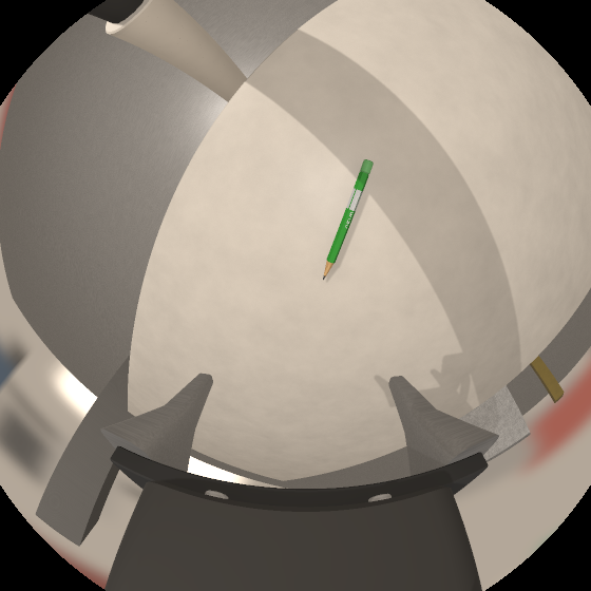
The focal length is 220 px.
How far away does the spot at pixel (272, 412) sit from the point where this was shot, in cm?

35.2 cm

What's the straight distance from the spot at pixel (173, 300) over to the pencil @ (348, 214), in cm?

22.6 cm

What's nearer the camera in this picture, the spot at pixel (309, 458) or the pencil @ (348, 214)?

the pencil @ (348, 214)

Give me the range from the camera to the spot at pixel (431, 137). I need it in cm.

13.3 cm

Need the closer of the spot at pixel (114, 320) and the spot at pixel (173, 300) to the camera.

the spot at pixel (173, 300)

